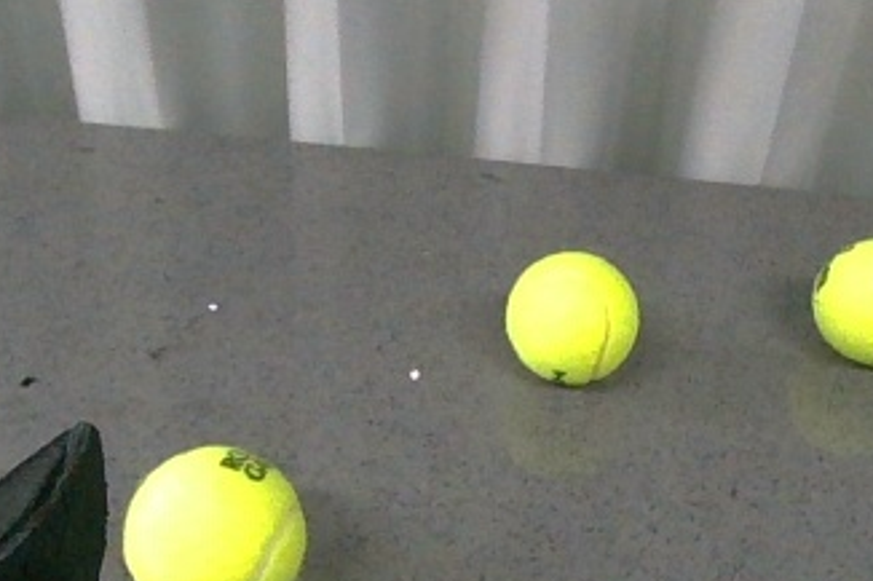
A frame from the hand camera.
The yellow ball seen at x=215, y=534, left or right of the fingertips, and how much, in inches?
left 3.4
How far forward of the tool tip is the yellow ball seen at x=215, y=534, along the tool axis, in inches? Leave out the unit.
7.7
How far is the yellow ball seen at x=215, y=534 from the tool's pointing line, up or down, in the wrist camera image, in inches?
down 8.0
